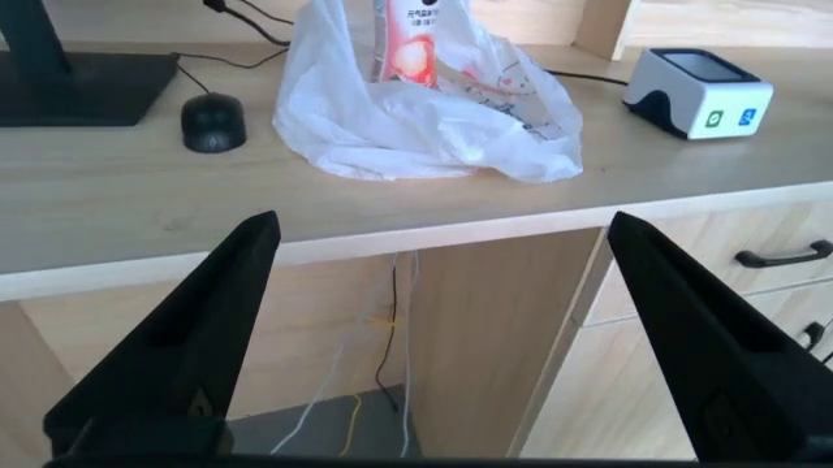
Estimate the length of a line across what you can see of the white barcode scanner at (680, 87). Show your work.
Actual size ≈ 14.6 cm
Opposite edges: (637, 66), (758, 126)
Apparent size = √((758 - 637)² + (126 - 66)²) = 135 px
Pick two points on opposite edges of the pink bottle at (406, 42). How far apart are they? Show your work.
Actual size ≈ 5.3 cm
Opposite edges: (377, 42), (434, 43)
Apparent size = √((434 - 377)² + (43 - 42)²) = 57 px
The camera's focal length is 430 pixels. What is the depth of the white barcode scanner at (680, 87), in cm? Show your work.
Depth = focal length · actual size / apparent size = 430 · 14.6 / 135 = 46.5 cm
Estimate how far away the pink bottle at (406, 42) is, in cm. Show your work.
Depth = focal length · actual size / apparent size = 430 · 5.3 / 57 = 40.0 cm
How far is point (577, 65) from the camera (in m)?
0.69
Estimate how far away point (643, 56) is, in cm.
50.0
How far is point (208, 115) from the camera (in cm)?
36.9
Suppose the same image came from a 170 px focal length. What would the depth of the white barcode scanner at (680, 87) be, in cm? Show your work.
Depth = focal length · actual size / apparent size = 170 · 14.6 / 135 = 18.4 cm
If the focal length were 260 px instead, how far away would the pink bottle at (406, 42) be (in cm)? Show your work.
Depth = focal length · actual size / apparent size = 260 · 5.3 / 57 = 24.2 cm
